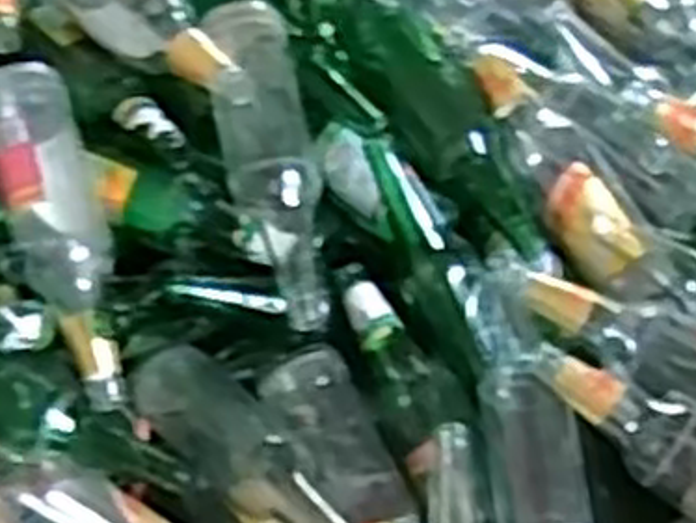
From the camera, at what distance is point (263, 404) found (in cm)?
104.0

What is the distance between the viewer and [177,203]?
1.058 meters

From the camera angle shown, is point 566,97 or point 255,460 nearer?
point 255,460

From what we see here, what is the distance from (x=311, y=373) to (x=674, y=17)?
0.494m

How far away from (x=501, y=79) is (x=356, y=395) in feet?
0.923

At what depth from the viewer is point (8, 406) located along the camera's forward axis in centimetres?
105.5

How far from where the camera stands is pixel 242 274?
1.083 m

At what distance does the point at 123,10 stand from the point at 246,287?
0.818 ft

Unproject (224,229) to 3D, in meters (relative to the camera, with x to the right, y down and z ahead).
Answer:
(-0.095, -0.024, 1.050)

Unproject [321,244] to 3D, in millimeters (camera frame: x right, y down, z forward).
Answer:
(-22, -14, 1113)

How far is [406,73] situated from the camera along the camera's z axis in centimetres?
113.3

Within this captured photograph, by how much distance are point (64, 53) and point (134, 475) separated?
0.356 m

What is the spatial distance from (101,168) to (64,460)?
22.7cm

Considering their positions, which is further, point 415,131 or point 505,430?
point 415,131

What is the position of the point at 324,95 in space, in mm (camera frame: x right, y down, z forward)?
(-18, -136, 1121)

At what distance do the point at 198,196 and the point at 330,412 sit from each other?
19.9 centimetres

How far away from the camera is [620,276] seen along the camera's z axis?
3.463ft

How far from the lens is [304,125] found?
1080mm

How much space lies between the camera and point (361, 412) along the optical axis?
3.337 ft

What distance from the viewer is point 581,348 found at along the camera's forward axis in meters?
1.007

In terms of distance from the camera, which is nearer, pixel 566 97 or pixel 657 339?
pixel 657 339
